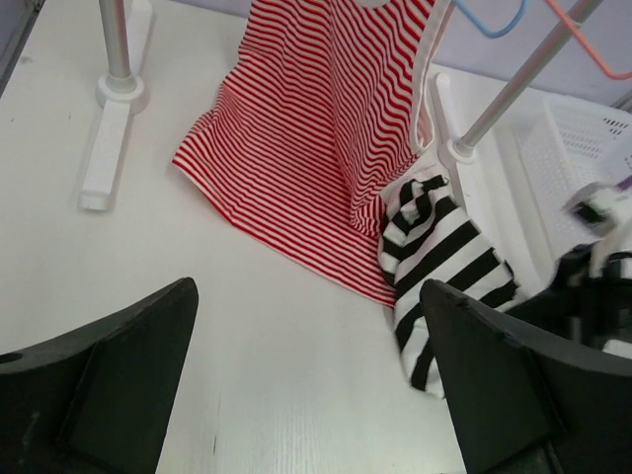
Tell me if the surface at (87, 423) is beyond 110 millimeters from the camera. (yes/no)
No

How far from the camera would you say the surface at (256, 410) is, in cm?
Roughly 39.0 centimeters

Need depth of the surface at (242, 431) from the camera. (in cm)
Roughly 37.7 centimeters

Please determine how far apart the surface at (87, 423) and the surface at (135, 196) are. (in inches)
Roughly 16.8 inches

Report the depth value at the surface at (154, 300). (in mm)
Roughly 118 millimeters

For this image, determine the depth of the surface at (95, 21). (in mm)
Roughly 568 millimeters

